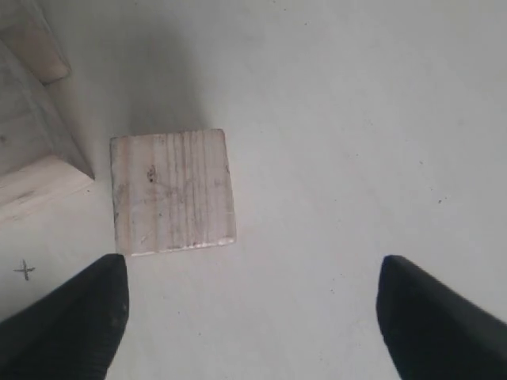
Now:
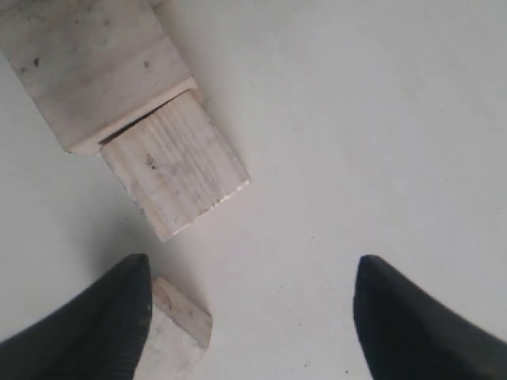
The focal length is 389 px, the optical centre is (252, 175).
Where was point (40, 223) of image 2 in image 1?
out of view
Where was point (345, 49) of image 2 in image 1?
[242, 131]
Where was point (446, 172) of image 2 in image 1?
[339, 262]
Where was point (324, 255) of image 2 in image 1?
[206, 353]
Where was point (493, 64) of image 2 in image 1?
[384, 157]
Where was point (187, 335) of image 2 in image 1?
out of view
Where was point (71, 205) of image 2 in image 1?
out of view
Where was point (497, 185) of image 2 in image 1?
hidden
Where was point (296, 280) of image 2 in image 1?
out of view
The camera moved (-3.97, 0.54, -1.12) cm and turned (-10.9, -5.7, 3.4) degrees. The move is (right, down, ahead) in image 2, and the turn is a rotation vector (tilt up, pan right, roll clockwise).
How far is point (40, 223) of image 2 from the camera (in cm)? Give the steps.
Match in image 1: out of view, so can't triangulate
Depth ≈ 22.3 cm
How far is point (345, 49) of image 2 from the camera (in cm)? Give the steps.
Match in image 1: (242, 131)
Lens distortion: small
Corrected for the turn = (242, 131) rotated by (10.9, 5.7, -3.4) degrees = (276, 53)
Shift in x = 276 - 345 = -69 px
Pixels from centre = 276 - 252 = 24 px
Depth = (focal length * move right - pixels from centre * move ahead) / shift = (389 * (-3.97) - 24 * (-1.12)) / (-69) = (-1544.33 - (-26.88)) / (-69) = -1517.45 / (-69) = 22.0 cm
